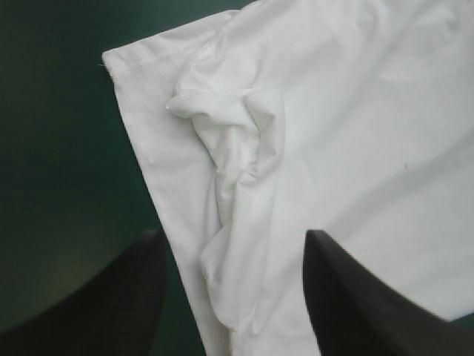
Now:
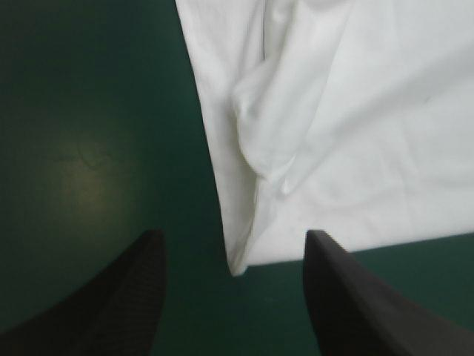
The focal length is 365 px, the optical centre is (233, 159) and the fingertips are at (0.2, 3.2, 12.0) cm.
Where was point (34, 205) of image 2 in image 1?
out of view
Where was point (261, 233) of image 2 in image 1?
out of view
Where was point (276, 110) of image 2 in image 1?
[234, 274]
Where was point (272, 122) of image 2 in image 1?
[233, 283]
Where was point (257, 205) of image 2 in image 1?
[232, 353]
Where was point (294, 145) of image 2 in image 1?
[253, 296]
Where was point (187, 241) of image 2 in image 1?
out of view
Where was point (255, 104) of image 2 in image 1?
[218, 270]
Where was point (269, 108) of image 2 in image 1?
[229, 273]
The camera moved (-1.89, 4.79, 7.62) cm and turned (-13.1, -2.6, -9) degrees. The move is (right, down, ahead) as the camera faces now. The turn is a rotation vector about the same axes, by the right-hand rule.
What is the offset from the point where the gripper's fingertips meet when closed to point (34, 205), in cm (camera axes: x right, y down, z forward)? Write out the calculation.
Match in image 1: out of view, so can't triangulate
Estimated depth ~ 25.4 cm
Right of the camera ~ -13.7 cm
Down from the camera ~ 3.1 cm
From the fingertips = (right, down, depth) - fingertips = (-13.7, 3.1, 25.4) - (0.2, 3.2, 12.0) = (-13.9, -0.1, 13.4) cm
Would closing now pinch that exact spot? no
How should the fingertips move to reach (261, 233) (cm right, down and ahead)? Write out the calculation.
Match in image 1: out of view, so can't triangulate
Estimated depth ~ 23.8 cm
Right of the camera = (x - centre x) * depth / focal length = (261 - 233) * 23.8 / 365 = 1.8 cm
Down from the camera = (y - centre y) * depth / focal length = (233 - 159) * 23.8 / 365 = 4.8 cm
From the fingertips = (right, down, depth) - fingertips = (1.8, 4.8, 23.8) - (0.2, 3.2, 12.0) = (1.6, 1.6, 11.8) cm
Would closing now pinch that exact spot? no
